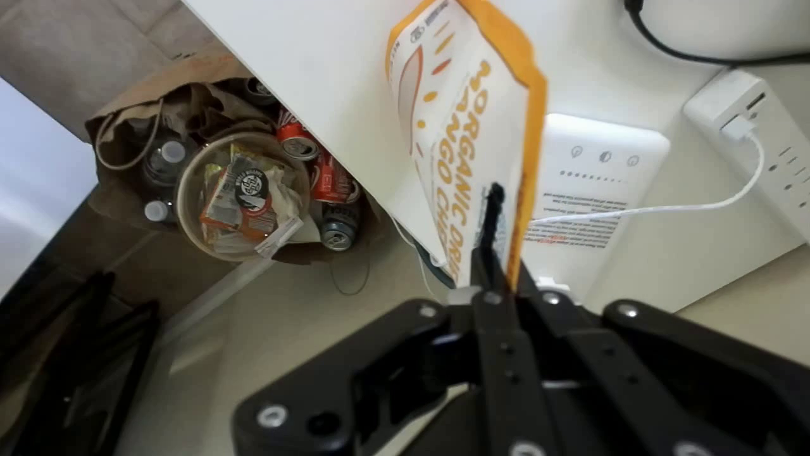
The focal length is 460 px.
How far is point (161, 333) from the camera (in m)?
1.03
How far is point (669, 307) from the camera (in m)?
0.46
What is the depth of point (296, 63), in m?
0.29
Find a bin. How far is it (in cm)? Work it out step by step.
Pixel: (301, 180)
Edge pixels: (176, 206), (309, 187)
Span in pixels = √((309 - 176)² + (206 - 187)²) = 134 px
Physical span ≈ 19.5 cm
Depth = focal length × physical span / span in pixels = 460 × 19.5 / 134 = 66.9 cm
